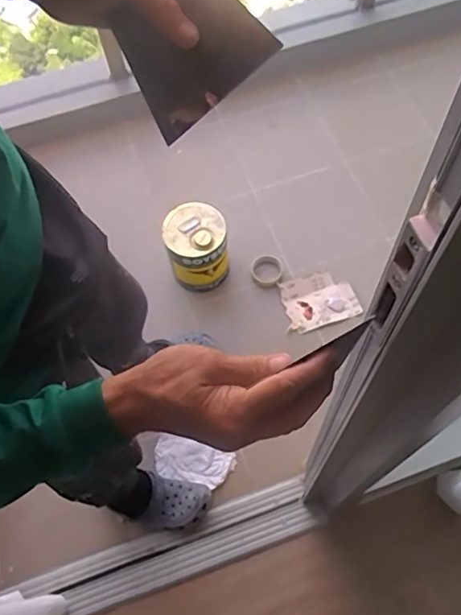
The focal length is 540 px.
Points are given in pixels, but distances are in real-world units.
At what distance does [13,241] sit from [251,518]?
93.3cm

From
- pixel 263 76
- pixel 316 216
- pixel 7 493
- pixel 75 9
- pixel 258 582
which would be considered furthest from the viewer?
pixel 263 76

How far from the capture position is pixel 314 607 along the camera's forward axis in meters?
1.087

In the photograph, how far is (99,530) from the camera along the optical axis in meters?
1.233

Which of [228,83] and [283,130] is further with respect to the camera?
[283,130]

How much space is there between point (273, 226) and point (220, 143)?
0.337 meters

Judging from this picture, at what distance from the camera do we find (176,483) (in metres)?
1.198

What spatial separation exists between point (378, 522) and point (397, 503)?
2.35 inches

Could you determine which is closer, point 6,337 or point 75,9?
point 75,9

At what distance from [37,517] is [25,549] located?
0.069 meters

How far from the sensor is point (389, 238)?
1.514 metres

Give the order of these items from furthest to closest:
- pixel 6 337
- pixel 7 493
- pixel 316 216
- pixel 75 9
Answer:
pixel 316 216, pixel 6 337, pixel 75 9, pixel 7 493

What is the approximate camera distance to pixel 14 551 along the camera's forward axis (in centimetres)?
122.5

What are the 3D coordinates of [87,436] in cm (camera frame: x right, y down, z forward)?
(-9.3, 8.4, 35.7)

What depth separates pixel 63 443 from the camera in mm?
358

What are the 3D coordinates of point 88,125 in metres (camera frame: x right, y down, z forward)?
(-0.448, -0.574, 1.724)

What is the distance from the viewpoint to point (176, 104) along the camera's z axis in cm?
40.2

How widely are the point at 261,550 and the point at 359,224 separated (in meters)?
0.906

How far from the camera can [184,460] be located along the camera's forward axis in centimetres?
125.3

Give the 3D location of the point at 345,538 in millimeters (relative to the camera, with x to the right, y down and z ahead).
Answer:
(245, 491, 1153)

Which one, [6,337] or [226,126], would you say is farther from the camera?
[226,126]

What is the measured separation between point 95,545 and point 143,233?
837 mm

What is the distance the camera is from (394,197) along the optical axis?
5.056ft
